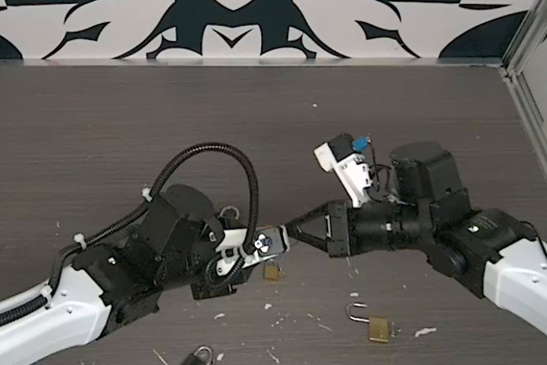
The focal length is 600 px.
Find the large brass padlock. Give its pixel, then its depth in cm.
(378, 328), 88.2 cm
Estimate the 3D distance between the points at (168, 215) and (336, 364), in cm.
41.9
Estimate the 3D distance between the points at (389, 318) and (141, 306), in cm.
46.1
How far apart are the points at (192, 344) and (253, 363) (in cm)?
9.3
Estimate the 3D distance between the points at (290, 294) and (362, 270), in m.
0.125
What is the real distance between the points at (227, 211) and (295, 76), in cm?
37.4
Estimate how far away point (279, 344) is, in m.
0.880
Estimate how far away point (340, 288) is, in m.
0.933
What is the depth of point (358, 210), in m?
0.712
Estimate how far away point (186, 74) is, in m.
1.256
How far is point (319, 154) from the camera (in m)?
0.753
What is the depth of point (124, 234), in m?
0.649
